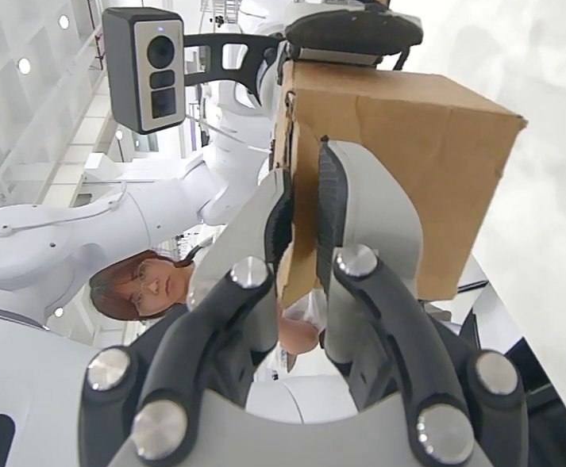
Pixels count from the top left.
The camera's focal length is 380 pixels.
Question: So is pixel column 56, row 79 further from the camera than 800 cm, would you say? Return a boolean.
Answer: False

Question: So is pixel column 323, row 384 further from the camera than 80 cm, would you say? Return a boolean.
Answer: False

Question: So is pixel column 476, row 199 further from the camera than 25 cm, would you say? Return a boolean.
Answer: False

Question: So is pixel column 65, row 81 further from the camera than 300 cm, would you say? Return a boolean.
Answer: True

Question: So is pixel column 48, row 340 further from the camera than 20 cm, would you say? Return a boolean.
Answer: True

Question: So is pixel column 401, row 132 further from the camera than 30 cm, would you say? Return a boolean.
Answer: False

